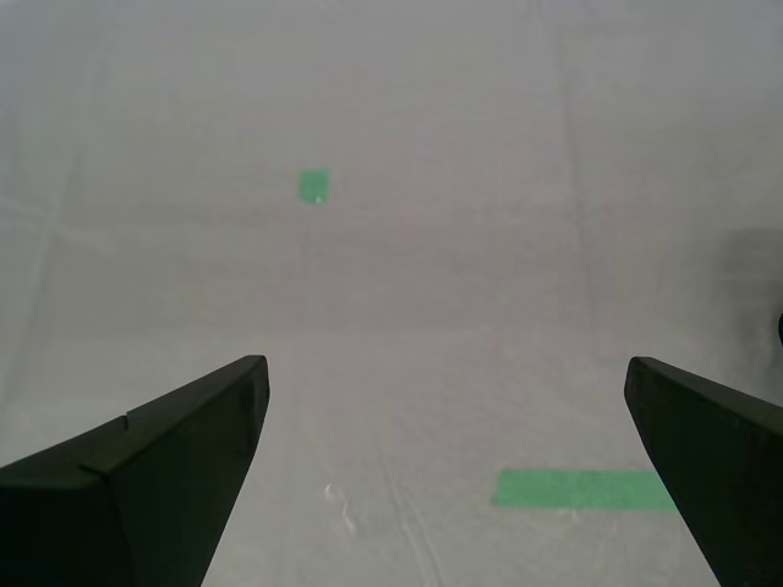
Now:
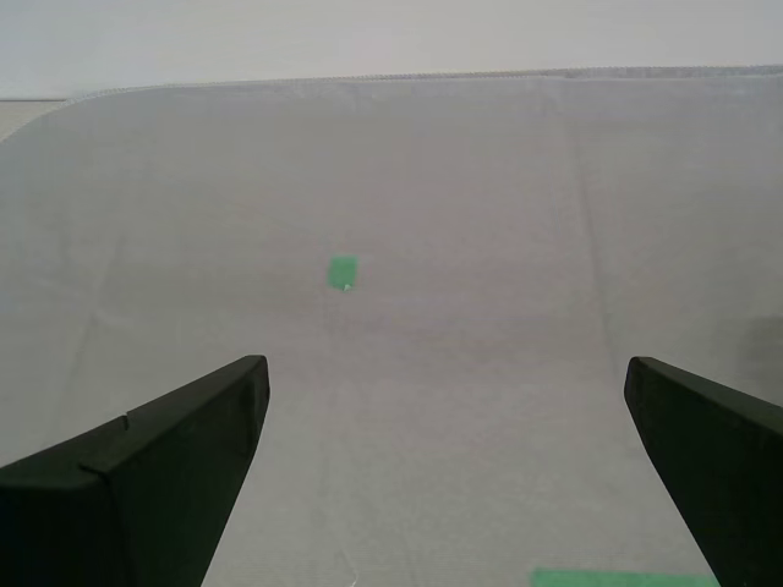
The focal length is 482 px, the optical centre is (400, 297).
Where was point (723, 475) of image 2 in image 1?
on the gripper
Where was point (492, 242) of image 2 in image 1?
[469, 154]
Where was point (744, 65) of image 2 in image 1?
out of view
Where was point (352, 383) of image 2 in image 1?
[325, 299]
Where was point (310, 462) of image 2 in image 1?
[283, 377]
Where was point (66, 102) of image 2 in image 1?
out of view
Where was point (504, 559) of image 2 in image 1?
[474, 463]
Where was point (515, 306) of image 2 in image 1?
[492, 219]
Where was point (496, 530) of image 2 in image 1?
[467, 436]
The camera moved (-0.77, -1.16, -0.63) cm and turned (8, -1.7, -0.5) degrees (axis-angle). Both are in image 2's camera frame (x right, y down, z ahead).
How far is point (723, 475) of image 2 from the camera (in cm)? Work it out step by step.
In image 1: it moves with the camera, so can't triangulate
Estimated depth ≈ 7.8 cm
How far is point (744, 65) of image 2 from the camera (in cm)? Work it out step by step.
In image 1: out of view, so can't triangulate
Estimated depth ≈ 41.1 cm
